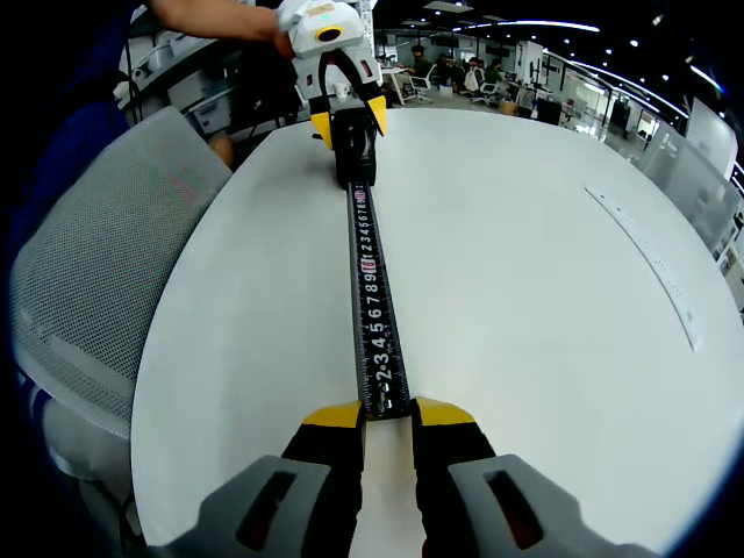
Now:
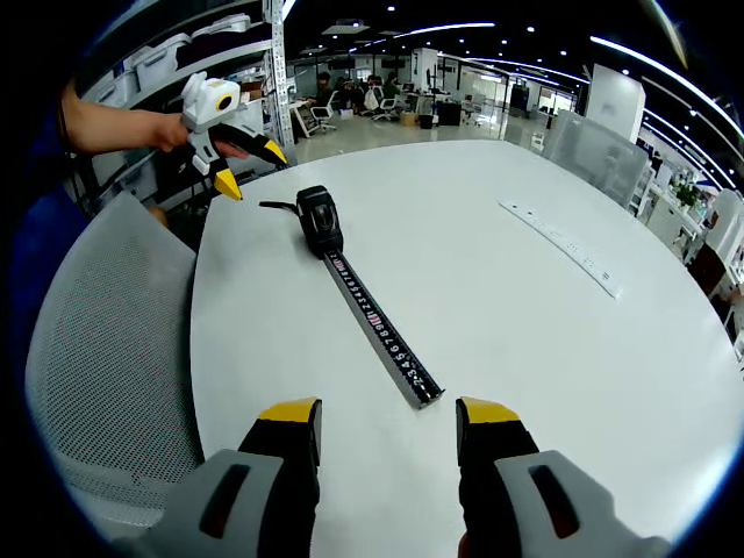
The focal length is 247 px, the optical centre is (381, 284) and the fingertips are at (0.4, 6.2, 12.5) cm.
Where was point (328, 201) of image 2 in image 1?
[364, 122]
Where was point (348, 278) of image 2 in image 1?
[362, 211]
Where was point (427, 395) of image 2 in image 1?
[383, 402]
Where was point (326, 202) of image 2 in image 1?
[362, 124]
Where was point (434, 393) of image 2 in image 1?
[399, 402]
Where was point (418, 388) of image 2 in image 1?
[378, 386]
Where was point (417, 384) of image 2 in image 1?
[381, 379]
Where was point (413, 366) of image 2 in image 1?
[388, 349]
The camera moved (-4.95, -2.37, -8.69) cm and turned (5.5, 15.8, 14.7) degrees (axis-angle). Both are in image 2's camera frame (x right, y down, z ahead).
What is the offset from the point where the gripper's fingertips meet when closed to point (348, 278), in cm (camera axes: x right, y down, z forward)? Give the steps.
Same point in image 1: (362, 211)
Lens distortion: small
Corrected for the turn = (362, 211) rotated by (-5.5, -15.8, -14.7) degrees = (276, 248)
Shift in x = 276 − 348 = -72 px
Pixels from centre = 276 − 381 = -105 px
Depth = (focal length × move right − pixels from centre × move ahead) ÷ shift = (247 × (-4.95) − (-105) × (-8.69)) ÷ (-72) = (-1222.65 − 912.45) ÷ (-72) = -2135.1 ÷ (-72) = 29.7 cm
Right of the camera = (x − centre x) × depth ÷ focal length = (348 − 381) × 29.7 ÷ 247 = -4.0 cm
Down from the camera = (y − centre y) × depth ÷ focal length = (278 − 284) × 29.7 ÷ 247 = -0.7 cm
From the fingertips = (right, down, depth) − fingertips = (-4.0, -0.7, 29.7) − (0.4, 6.2, 12.5) = (-4.4, -6.9, 17.2) cm
Would the fingertips close on that exact spot? no
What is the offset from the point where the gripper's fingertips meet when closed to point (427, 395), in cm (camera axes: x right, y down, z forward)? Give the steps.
Same point in image 1: (383, 402)
Lens distortion: small
Corrected for the turn = (383, 402) rotated by (-5.5, -15.8, -14.7) degrees = (348, 439)
Shift in x = 348 − 427 = -79 px
Pixels from centre = 348 − 381 = -33 px
Depth = (focal length × move right − pixels from centre × move ahead) ÷ shift = (247 × (-4.95) − (-33) × (-8.69)) ÷ (-79) = (-1222.65 − 286.77) ÷ (-79) = -1509.42 ÷ (-79) = 19.1 cm
Right of the camera ≈ 3.9 cm
Down from the camera ≈ 9.4 cm
From the fingertips = (right, down, depth) − fingertips = (3.9, 9.4, 19.1) − (0.4, 6.2, 12.5) = (3.5, 3.2, 6.6) cm
Would the fingertips close on that exact spot? no
